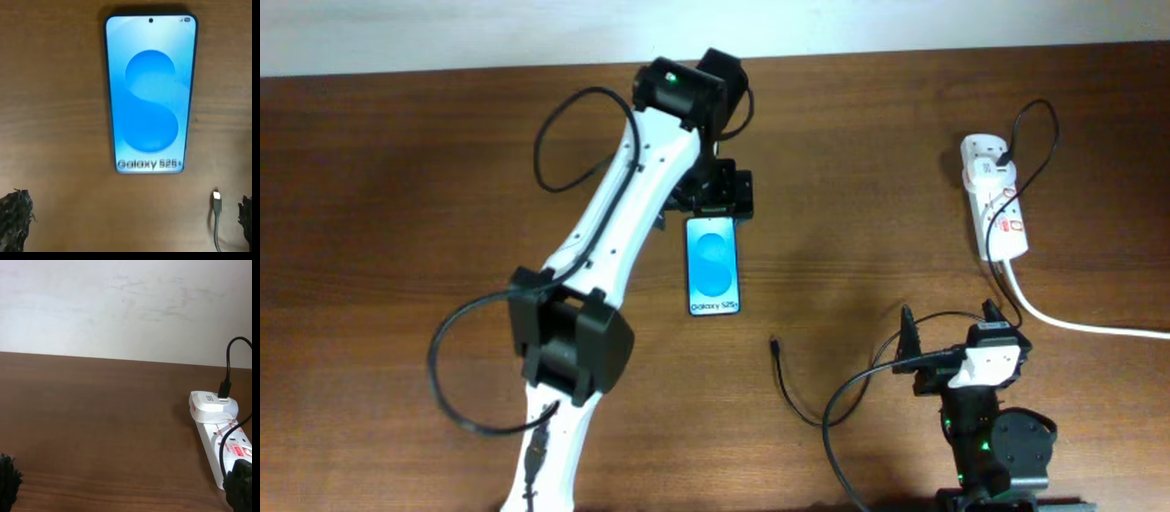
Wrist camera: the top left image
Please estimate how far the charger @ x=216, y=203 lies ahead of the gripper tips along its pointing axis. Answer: About 14 centimetres.
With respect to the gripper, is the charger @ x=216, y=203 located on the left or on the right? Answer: Right.
